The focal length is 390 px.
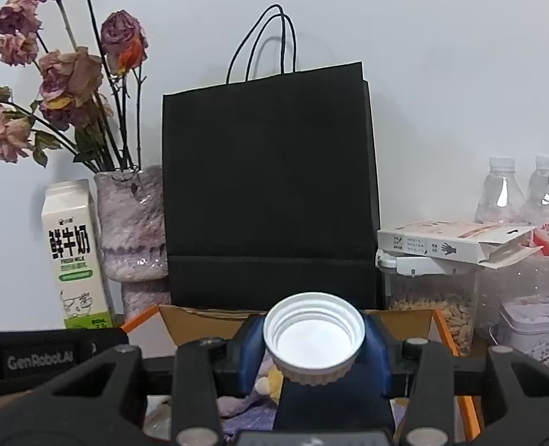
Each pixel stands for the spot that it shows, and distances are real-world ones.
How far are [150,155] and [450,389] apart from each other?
597 millimetres

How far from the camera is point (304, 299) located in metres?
0.149

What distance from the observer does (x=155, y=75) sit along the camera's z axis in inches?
22.67

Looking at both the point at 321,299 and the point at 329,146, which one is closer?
the point at 321,299

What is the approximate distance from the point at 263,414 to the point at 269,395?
0.031m

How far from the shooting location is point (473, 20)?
0.409 meters

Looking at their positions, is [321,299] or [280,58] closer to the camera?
[321,299]

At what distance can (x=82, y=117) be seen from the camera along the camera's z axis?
0.424 m

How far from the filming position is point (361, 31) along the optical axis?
463 millimetres

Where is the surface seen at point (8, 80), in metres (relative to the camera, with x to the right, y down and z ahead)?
(-0.633, -0.332, 0.720)

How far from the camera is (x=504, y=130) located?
1.381ft

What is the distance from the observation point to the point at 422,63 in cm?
44.4

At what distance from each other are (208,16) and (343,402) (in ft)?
1.792

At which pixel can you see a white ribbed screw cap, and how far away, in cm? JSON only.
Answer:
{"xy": [313, 333], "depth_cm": 14.0}

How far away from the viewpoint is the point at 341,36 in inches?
18.65

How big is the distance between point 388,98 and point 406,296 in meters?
0.249

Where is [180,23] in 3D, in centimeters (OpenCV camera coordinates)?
(-15.5, -31.3, 54.9)

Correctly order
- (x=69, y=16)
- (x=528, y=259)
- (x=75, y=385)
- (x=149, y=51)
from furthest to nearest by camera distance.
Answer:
(x=69, y=16), (x=149, y=51), (x=528, y=259), (x=75, y=385)

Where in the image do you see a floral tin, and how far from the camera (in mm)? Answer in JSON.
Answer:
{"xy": [547, 325], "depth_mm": 314}
